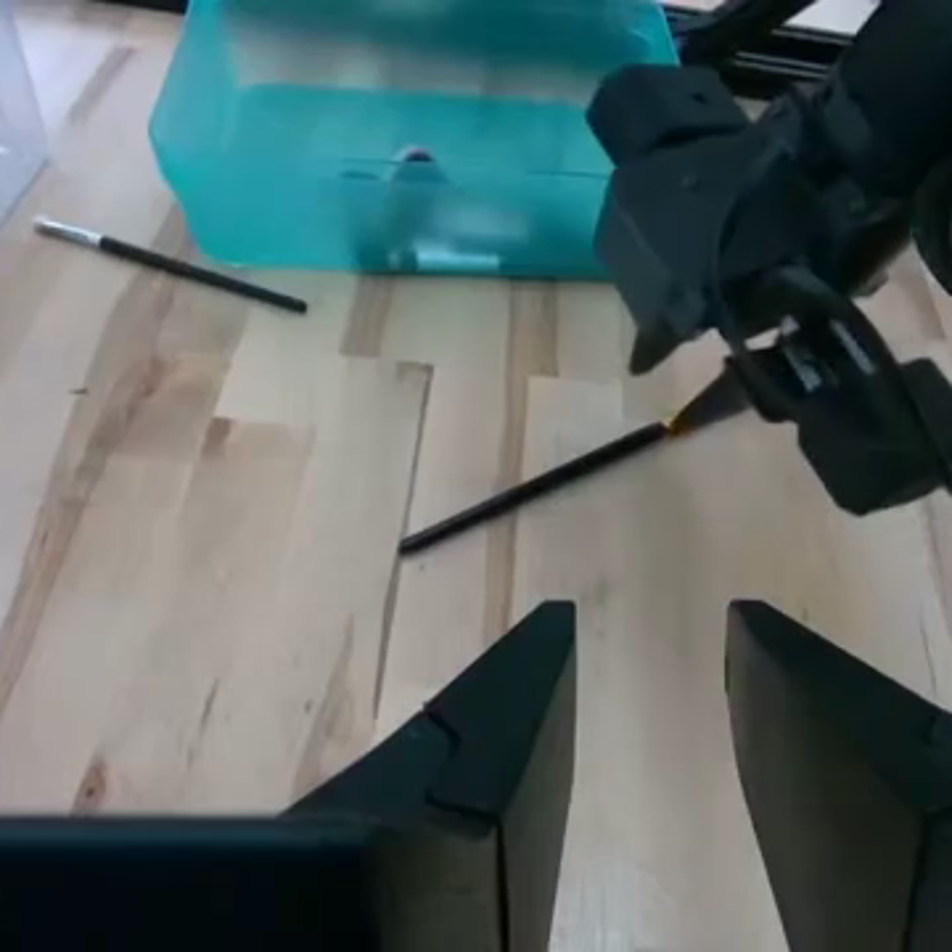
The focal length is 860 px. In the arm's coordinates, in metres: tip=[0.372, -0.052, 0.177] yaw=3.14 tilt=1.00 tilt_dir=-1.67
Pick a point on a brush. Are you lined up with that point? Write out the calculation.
Brush: at (548, 482)
Spot straight below the gripper: (522, 923)
Gap right in the picture ≈ 0.005 m
Gap up in the picture ≈ 0.167 m
Picture right, in the arm's axes = (cos(yaw), sin(yaw)) = (cos(3.14), sin(3.14)) = (-1.000, 0.002)
Picture up, in the arm's axes = (-sin(yaw), cos(yaw)) = (-0.002, -1.000)
Move = gap right × picture right + gap up × picture up = 0.005 × (-1.000, 0.002) + 0.167 × (-0.002, -1.000) = (-0.005, -0.167) m
Target = tip + move = (0.372, -0.052) + (-0.005, -0.167) = (0.367, -0.219) m
Distance to move = √((-0.005)² + (-0.167)²) = 0.167 m
Lined up (within 0.02 m)? 0.167 ≥ 0.02, so no
